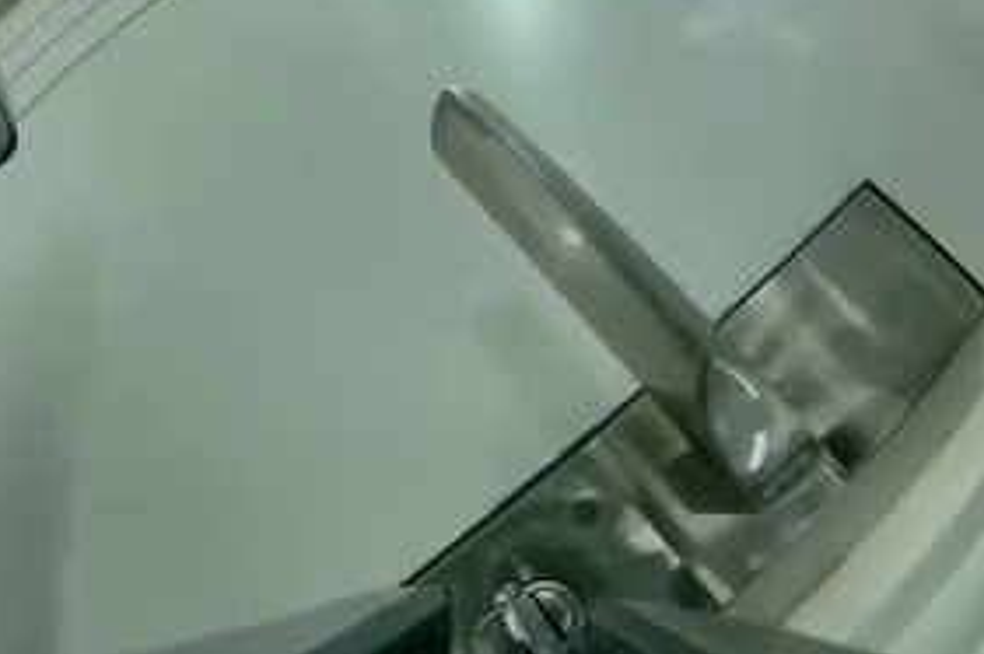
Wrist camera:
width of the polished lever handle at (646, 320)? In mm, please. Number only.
21
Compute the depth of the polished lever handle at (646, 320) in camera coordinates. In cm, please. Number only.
11.5
